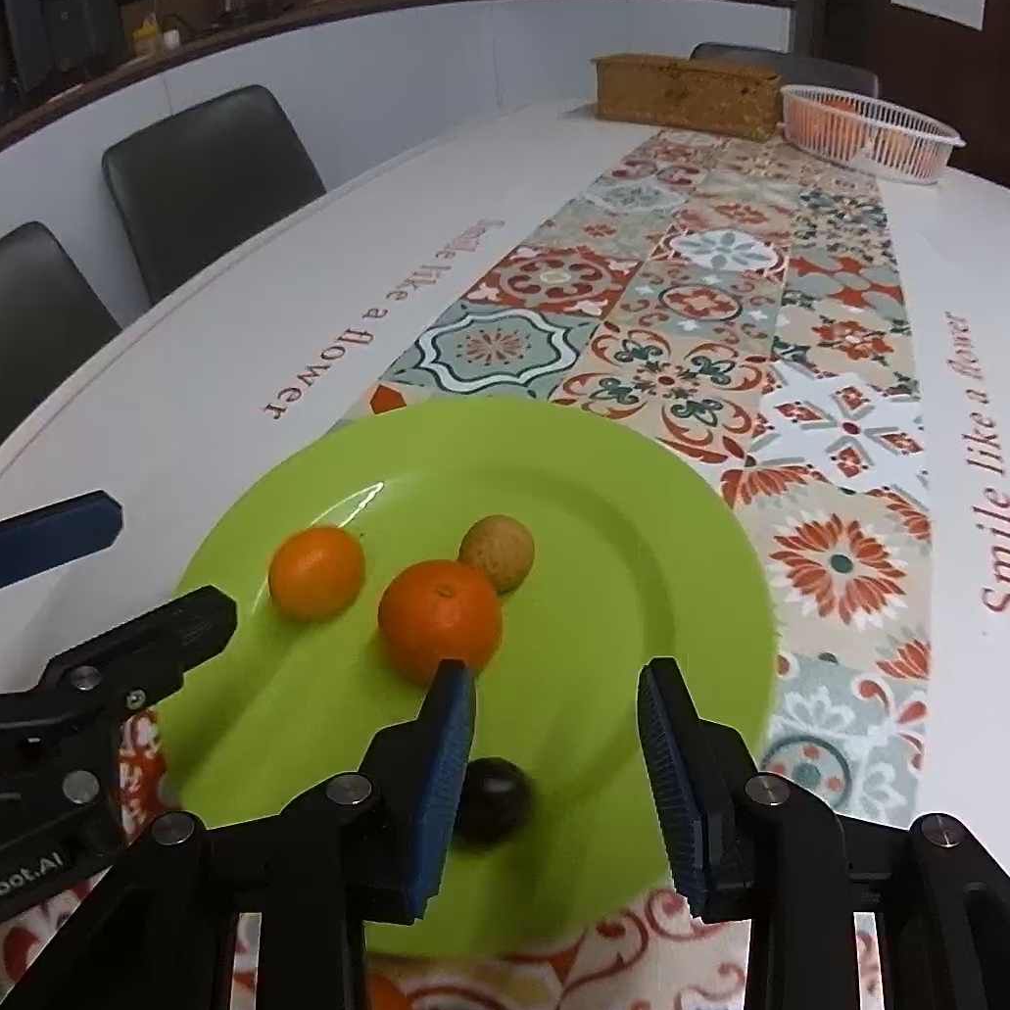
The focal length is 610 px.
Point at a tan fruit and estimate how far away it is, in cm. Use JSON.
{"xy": [501, 548], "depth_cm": 20.4}
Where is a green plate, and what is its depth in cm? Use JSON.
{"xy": [648, 565], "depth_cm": 21.4}
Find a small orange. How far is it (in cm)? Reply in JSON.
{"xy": [315, 570], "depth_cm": 20.3}
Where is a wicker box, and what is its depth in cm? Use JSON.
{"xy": [713, 97], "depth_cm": 65.0}
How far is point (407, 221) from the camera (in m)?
0.483
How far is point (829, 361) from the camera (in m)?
0.314
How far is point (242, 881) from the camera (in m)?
0.060
